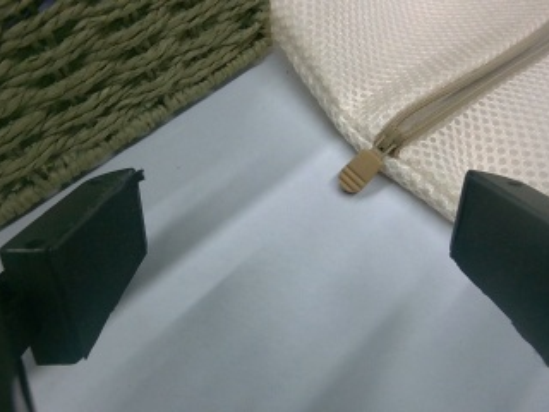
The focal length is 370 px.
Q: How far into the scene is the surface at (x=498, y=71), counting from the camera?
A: 16.4 centimetres.
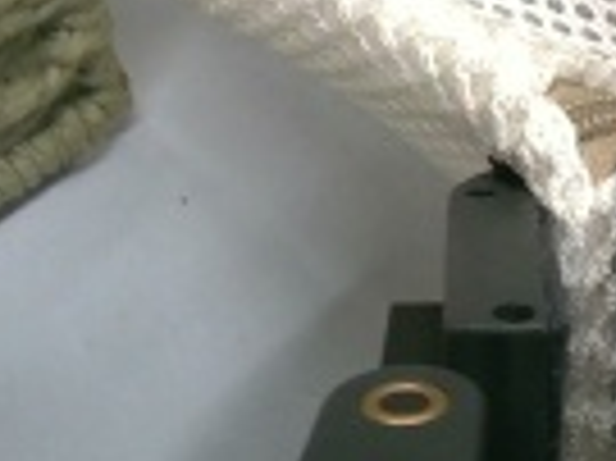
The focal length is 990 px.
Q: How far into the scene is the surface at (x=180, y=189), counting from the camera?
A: 14.8 centimetres.
